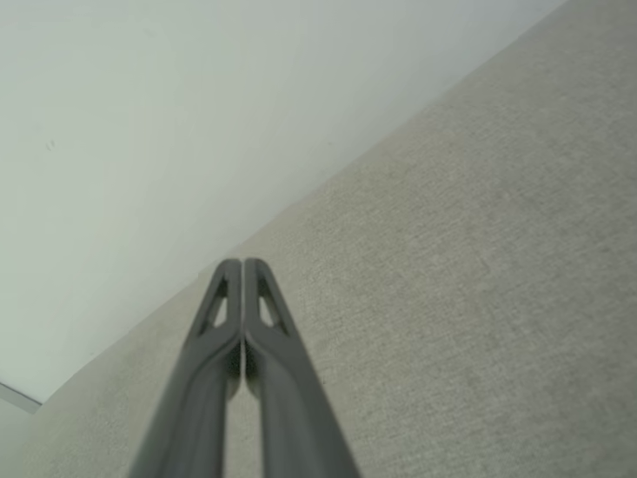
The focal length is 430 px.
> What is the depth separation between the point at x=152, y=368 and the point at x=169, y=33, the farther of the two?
11.8cm.
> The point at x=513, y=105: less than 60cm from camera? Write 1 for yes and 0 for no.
1
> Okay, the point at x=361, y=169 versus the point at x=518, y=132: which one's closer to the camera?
The point at x=518, y=132.
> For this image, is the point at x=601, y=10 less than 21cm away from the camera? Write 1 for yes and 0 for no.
0
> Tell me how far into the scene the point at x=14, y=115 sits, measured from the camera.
56.0cm.
